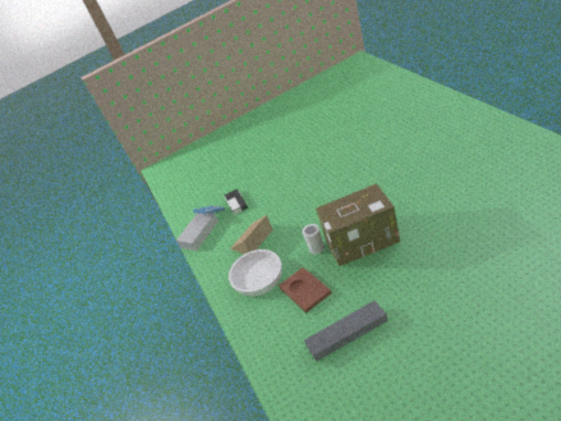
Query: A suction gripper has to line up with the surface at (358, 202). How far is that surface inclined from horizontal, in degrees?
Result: About 0 deg.
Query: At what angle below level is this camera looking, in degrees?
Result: About 39 deg.
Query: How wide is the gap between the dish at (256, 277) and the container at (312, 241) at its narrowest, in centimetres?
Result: About 6.2 cm.
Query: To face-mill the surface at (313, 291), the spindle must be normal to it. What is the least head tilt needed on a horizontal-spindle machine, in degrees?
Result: About 90 deg.
